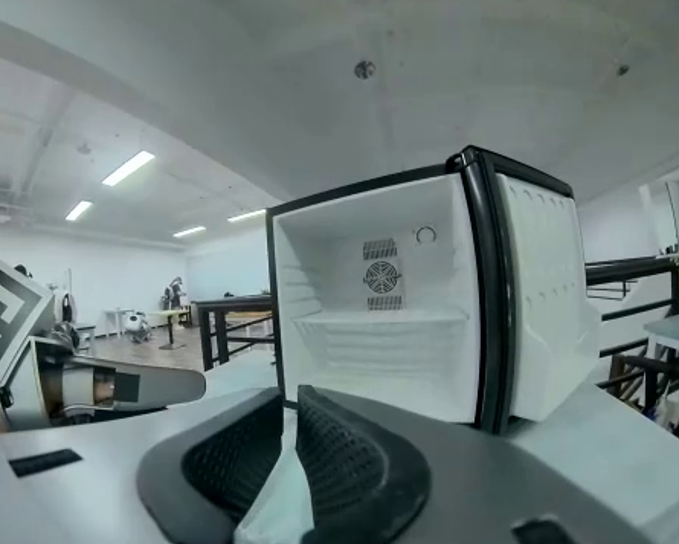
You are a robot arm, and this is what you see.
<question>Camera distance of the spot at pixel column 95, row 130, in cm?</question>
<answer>148.4 cm</answer>
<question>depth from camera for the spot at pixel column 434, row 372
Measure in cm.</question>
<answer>52.6 cm</answer>
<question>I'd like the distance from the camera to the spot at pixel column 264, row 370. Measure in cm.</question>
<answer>74.4 cm</answer>
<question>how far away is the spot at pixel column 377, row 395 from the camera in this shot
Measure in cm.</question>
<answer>44.5 cm</answer>
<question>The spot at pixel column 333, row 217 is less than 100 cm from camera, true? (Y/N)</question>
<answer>Y</answer>
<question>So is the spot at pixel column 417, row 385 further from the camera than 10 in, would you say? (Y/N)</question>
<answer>Y</answer>
